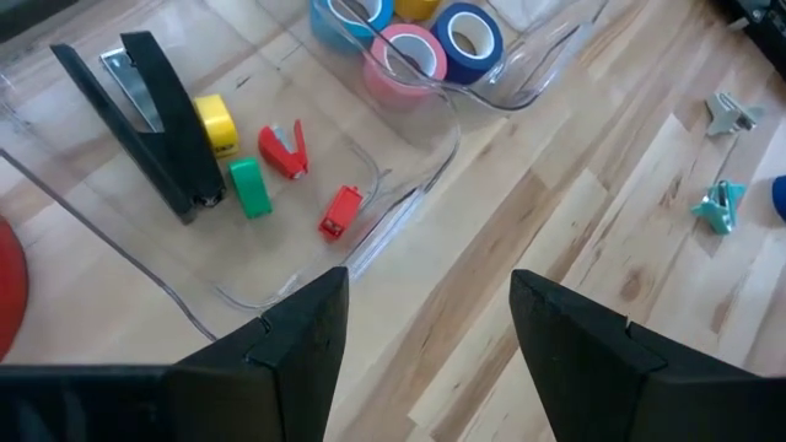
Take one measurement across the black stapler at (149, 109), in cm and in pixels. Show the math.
True size ≈ 11.4 cm
Edge pixels: (109, 54), (216, 203)
Apparent size = √((216 − 109)² + (203 − 54)²) = 183 px
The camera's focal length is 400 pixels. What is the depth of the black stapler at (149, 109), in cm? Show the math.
Depth = focal length × true size ÷ apparent size = 400 × 11.4 ÷ 183 = 24.9 cm
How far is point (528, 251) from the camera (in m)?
0.351
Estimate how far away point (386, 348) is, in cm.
29.7
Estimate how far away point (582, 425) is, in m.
0.074
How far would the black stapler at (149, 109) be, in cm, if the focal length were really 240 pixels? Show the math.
Depth = focal length × true size ÷ apparent size = 240 × 11.4 ÷ 183 = 15.0 cm
